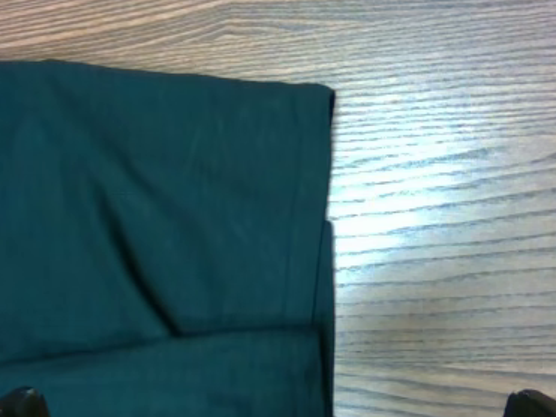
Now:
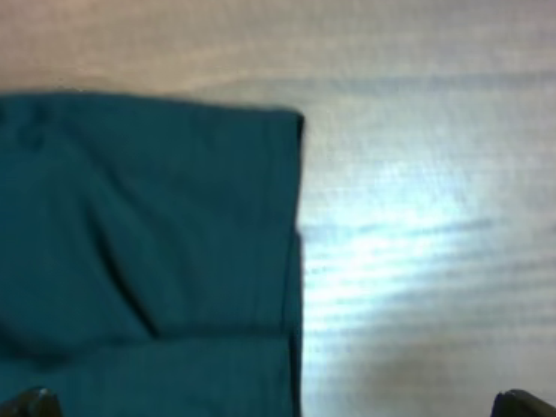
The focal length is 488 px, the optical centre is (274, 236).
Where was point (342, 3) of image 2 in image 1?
out of view
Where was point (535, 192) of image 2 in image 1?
[535, 117]
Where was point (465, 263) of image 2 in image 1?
[460, 193]
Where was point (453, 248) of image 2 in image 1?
[448, 178]
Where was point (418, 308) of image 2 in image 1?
[412, 242]
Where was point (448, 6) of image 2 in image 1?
out of view
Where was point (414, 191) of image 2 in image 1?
[407, 120]
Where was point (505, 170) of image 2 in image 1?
[503, 94]
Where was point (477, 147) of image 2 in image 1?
[474, 71]
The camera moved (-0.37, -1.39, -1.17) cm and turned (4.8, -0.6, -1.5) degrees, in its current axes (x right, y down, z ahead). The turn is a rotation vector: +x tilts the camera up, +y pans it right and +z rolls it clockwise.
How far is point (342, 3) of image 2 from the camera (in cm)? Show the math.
Same point in image 1: out of view, so can't triangulate
Estimated depth ≈ 31.8 cm
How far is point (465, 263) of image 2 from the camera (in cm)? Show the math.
Same point in image 1: (460, 193)
Lens distortion: small
With the camera's turn undone = (460, 193) rotated by (-4.8, 0.6, 1.5) degrees = (466, 239)
Disparity in y = 239 − 263 = -24 px
Pixels from centre = 239 − 236 = 3 px
Depth = (focal length × move down − pixels from centre × move ahead) / disparity = (488 × (-1.39) − 3 × (-1.17)) / (-24) = (-678.32 − (-3.51)) / (-24) = -674.81 / (-24) = 28.1 cm
